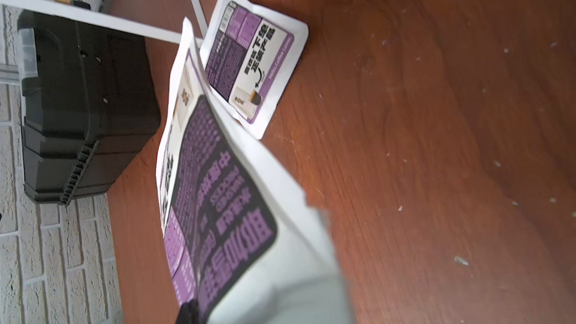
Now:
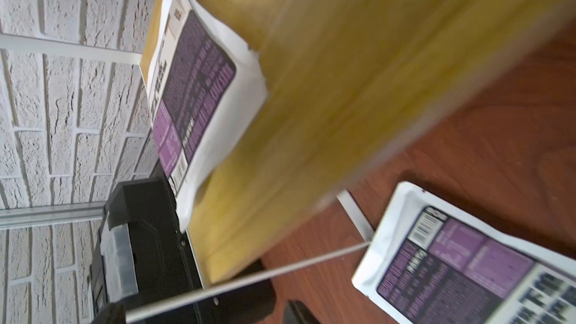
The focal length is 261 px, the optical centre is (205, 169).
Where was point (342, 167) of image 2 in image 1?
moved
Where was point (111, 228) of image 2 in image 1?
[19, 31]
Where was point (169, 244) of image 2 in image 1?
[70, 53]
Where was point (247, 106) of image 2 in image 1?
out of view
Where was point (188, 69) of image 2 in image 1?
out of view
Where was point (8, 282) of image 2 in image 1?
out of view
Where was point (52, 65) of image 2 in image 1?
out of view
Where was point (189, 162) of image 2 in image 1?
out of view
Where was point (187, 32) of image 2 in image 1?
out of view
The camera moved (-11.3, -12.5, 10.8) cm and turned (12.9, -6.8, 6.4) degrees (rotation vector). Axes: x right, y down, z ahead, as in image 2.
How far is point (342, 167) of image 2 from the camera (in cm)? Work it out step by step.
Same point in image 1: it moved, so can't triangulate
Estimated depth ≈ 7.3 cm
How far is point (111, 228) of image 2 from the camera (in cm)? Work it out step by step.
Same point in image 1: (19, 31)
Lens distortion: small, but non-square pixels can throw off triangulation
Estimated depth ≈ 30.2 cm
